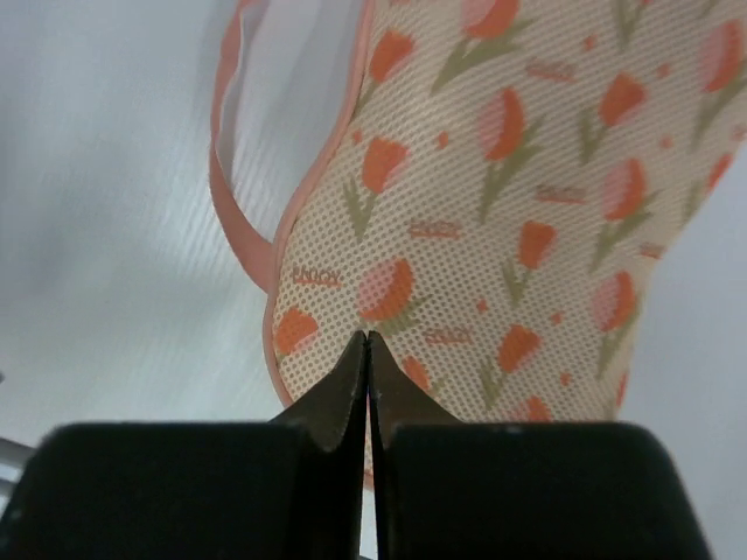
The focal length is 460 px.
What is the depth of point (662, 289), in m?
0.253
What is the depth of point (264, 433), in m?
0.035
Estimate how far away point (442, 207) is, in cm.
18.6
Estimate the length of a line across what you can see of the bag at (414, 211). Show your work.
Physical span ~ 23.7 cm
Edge pixels: (217, 211), (696, 211)
Apparent span = 696 - 217 = 479 px
